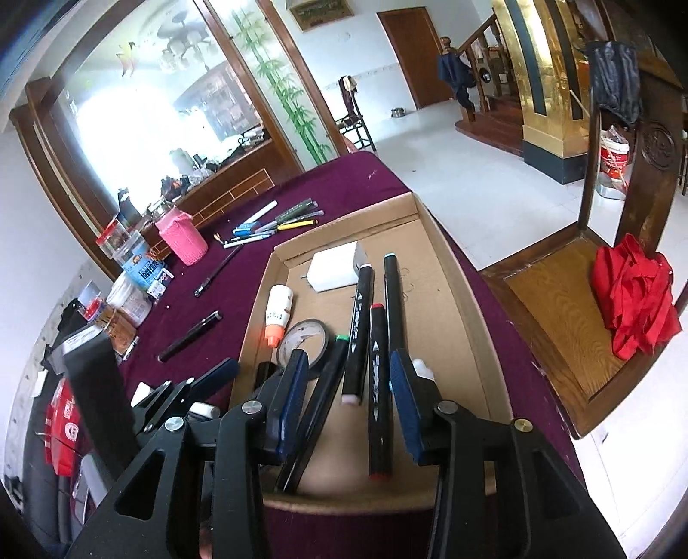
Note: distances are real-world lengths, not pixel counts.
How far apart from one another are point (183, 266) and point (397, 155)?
2516 millimetres

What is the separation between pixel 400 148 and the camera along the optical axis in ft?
8.548

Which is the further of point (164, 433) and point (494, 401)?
point (494, 401)

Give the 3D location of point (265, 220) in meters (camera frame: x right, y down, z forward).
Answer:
(-0.175, -0.153, 0.542)

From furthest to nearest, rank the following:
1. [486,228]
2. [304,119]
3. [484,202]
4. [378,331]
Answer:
[484,202] > [486,228] > [304,119] > [378,331]

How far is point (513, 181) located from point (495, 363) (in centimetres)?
194.8

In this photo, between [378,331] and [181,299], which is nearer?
[378,331]

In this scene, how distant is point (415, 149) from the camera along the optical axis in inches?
95.83

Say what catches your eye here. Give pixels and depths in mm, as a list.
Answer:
- cardboard tray [455,275]: 202 mm

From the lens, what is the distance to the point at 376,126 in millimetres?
3707

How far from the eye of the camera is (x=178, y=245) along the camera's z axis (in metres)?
0.523

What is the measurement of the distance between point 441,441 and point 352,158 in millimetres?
659

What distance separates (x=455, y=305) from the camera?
0.212 meters

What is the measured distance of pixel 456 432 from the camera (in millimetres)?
64

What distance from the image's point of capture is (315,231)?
1.083 feet

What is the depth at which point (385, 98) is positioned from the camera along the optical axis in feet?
11.611

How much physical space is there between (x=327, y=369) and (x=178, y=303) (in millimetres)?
420

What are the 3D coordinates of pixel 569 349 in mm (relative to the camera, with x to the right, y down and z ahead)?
(412, 108, 347)
